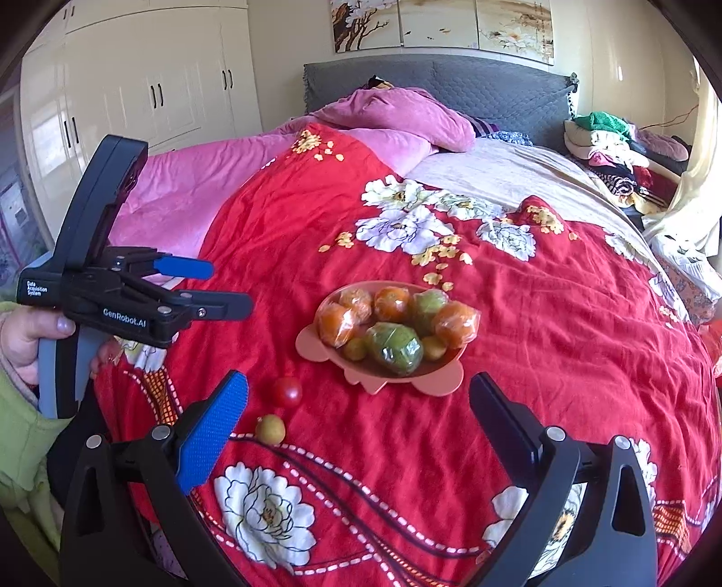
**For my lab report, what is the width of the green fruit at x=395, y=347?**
Approximately 0.054 meters.

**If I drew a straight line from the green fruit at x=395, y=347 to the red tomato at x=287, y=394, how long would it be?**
Approximately 0.101 meters.

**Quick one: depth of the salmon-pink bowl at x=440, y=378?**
Approximately 0.219 meters.

